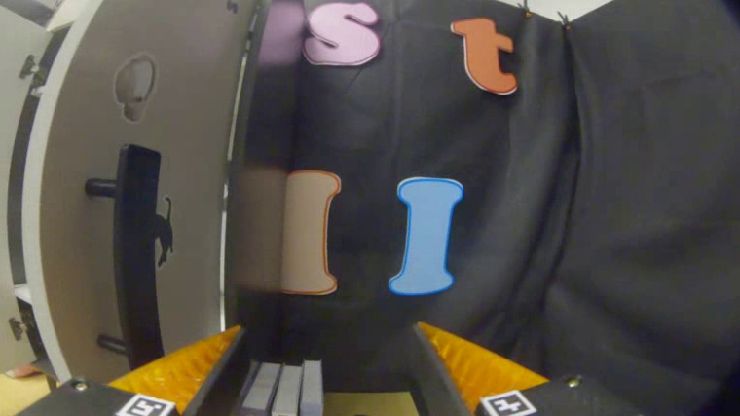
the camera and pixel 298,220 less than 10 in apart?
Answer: No.
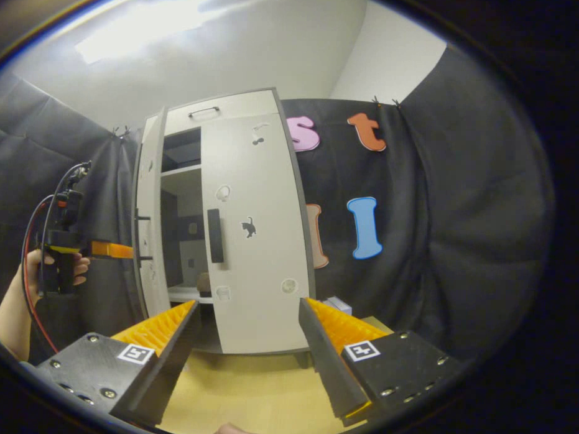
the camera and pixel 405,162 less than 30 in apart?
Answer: No.
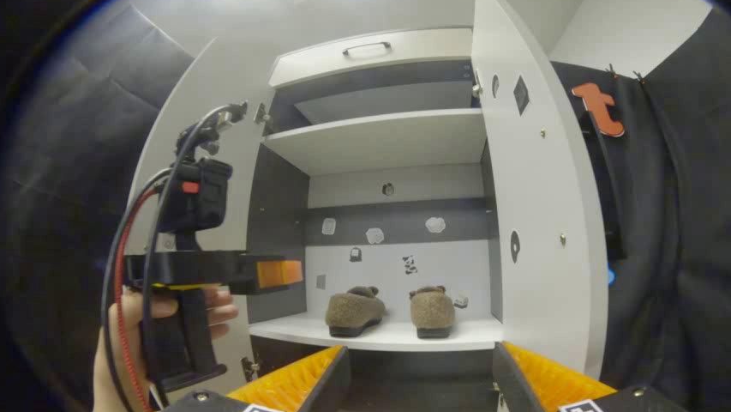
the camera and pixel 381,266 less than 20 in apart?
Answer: No.
